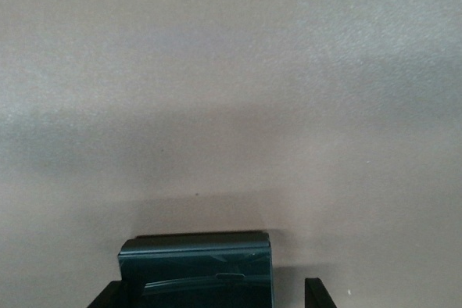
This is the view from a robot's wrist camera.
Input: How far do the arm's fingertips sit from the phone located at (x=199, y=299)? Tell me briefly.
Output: Right now, the phone located at (x=199, y=299) is 24 mm from the gripper tips.
